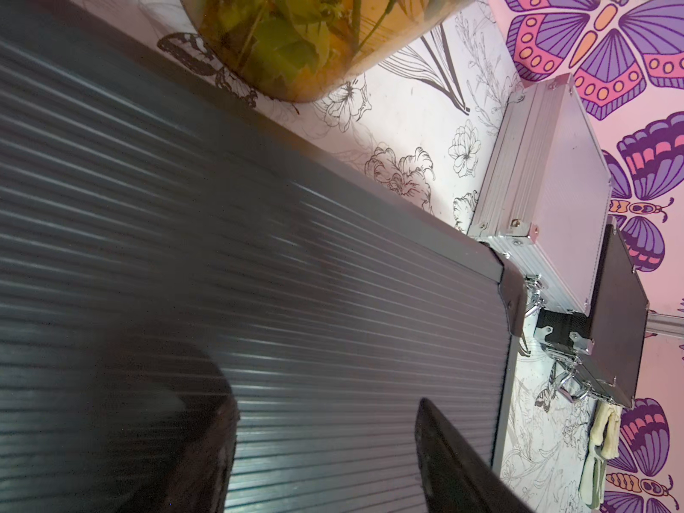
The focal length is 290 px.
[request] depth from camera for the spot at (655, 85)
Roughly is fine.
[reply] Roughly 39 centimetres.
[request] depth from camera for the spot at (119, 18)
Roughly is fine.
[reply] Roughly 15 centimetres.
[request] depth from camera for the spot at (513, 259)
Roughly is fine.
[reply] Roughly 34 centimetres.
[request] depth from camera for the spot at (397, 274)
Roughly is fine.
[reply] Roughly 13 centimetres.
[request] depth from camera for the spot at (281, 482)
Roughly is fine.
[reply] Roughly 11 centimetres.
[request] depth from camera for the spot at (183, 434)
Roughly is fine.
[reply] Roughly 9 centimetres.
